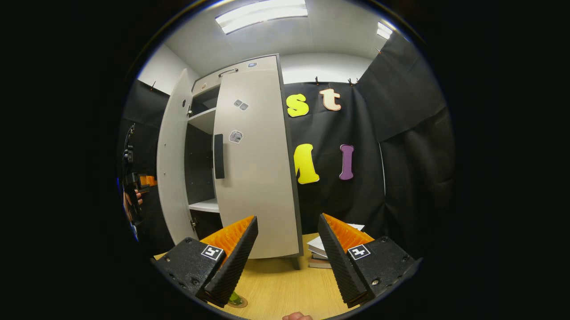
Question: How far is the spot at (349, 244) from where the picture was taken?
Answer: 82 millimetres.

Question: I'm trying to tell which is farther from the camera, the spot at (322, 107) or the spot at (170, 151).
Answer: The spot at (322, 107).

Question: Can you tell how far the spot at (351, 96) is from the camera?
Answer: 1045 millimetres.

Question: Find the depth of the spot at (404, 182).
Answer: 735 millimetres.

Question: is the spot at (358, 173) further away than 460 millimetres from cam
Answer: Yep.

Question: Camera-to-spot at (386, 181) range?
Answer: 938 millimetres.

